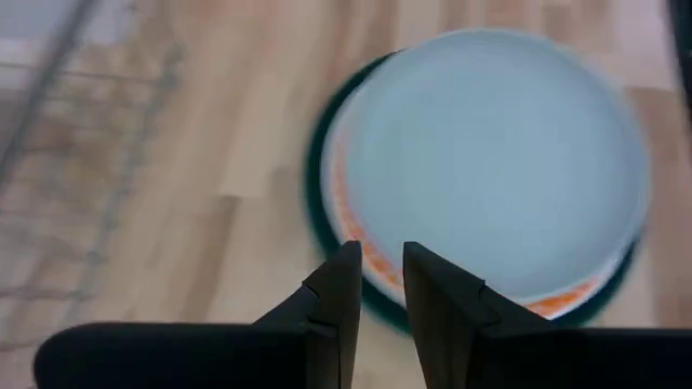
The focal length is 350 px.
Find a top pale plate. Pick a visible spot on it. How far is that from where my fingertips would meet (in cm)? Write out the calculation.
Where the fingertips would meet: at (381, 258), depth ≈ 11.0 cm
Top pale plate: at (498, 161), depth ≈ 26.9 cm
Ahead = object depth − fingertip depth = 26.9 − 11.0 = 15.9 cm
Right of the fingertips ≈ 10.5 cm
Down from the fingertips ≈ -4.7 cm
Total distance = √(ahead² + right² + down²) = √(15.9² + 10.5² + (-4.7)²) = 19.6 cm
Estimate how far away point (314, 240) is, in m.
0.29
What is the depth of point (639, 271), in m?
0.27
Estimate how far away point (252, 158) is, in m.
0.31
